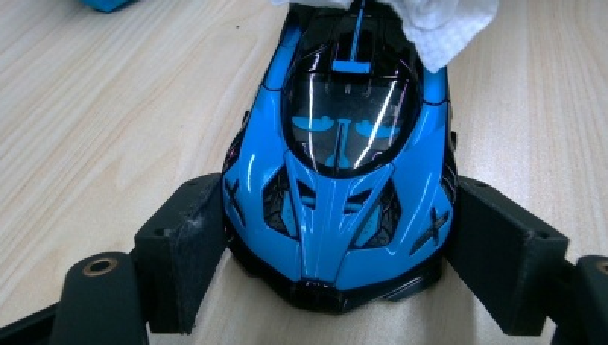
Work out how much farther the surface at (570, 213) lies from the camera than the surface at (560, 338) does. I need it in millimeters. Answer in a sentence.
The surface at (570, 213) is farther by 45 mm.
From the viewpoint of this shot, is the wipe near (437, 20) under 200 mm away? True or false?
true
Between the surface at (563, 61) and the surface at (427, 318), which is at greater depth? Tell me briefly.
Farther: the surface at (563, 61)
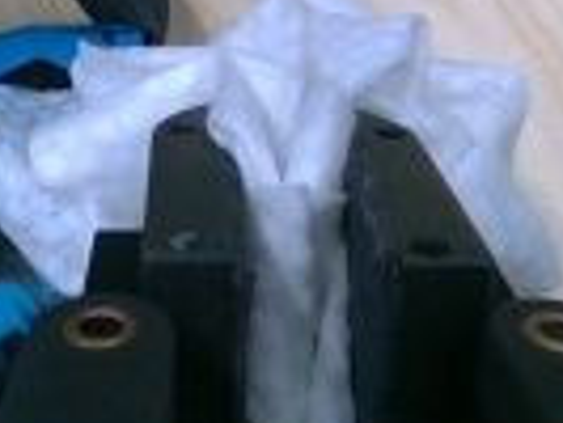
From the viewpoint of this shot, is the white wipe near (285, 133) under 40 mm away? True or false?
false
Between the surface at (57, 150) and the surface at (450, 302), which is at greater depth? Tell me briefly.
Farther: the surface at (57, 150)
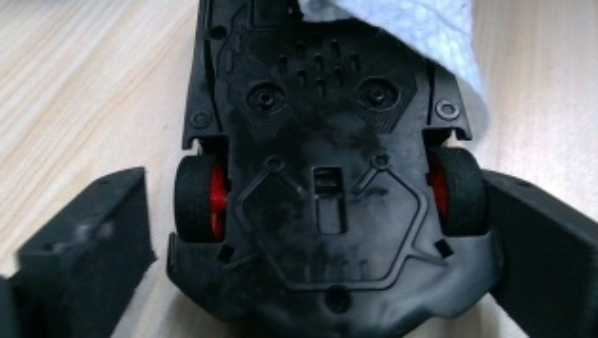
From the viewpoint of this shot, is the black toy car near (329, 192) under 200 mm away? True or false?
true
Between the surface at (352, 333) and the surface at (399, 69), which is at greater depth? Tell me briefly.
Farther: the surface at (399, 69)
